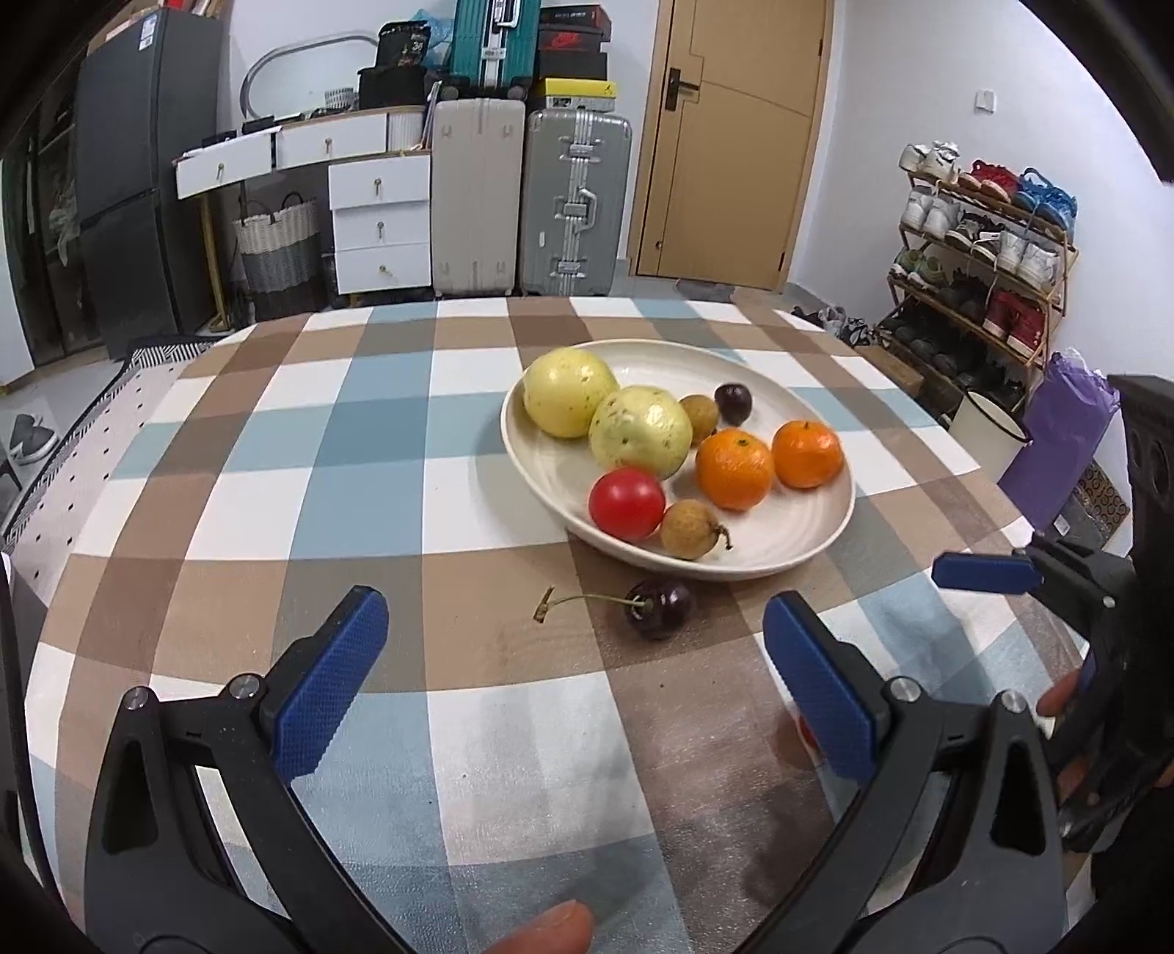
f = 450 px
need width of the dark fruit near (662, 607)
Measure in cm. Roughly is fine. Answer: My estimate is 3 cm.
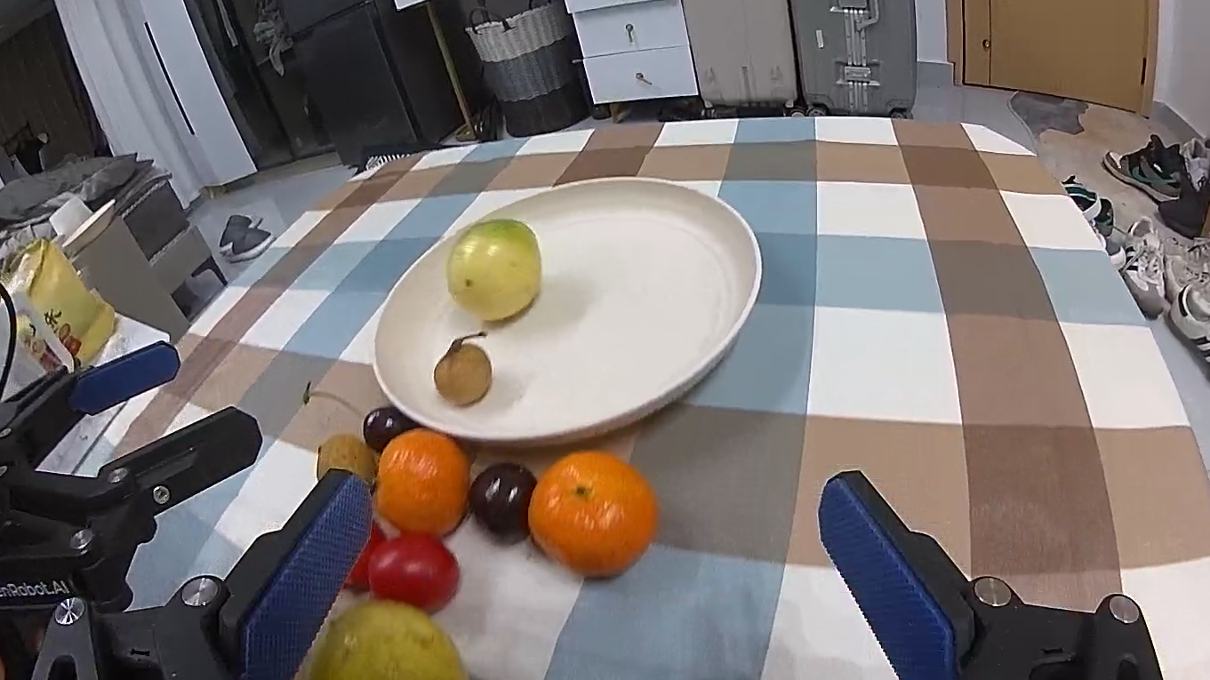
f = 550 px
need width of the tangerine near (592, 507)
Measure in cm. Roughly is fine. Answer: My estimate is 5 cm.
